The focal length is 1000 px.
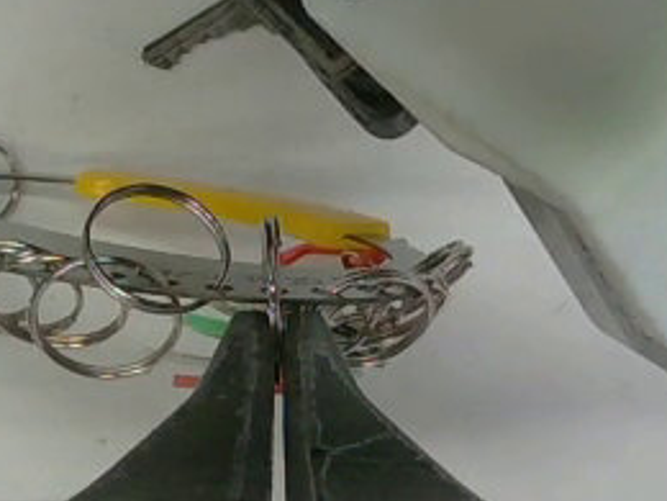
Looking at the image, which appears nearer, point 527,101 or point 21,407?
point 527,101

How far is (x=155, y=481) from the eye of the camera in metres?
0.084

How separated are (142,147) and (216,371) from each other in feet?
0.483

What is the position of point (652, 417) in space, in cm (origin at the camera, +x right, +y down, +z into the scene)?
(9.9, 5.2, 31.6)

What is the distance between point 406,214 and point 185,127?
0.067 m

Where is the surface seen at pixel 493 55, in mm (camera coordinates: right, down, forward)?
(19, -23, 118)

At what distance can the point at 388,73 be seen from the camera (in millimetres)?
125

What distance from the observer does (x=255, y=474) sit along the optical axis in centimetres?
8.7

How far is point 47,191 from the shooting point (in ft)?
0.799

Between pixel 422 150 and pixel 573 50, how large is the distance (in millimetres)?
171

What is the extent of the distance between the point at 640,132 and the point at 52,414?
0.590ft

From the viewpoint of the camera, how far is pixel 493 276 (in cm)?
29.3

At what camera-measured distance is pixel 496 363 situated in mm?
294

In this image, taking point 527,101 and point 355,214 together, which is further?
point 355,214

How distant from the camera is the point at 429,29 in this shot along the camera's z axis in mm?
123

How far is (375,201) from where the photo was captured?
278mm

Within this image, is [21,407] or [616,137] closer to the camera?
[616,137]
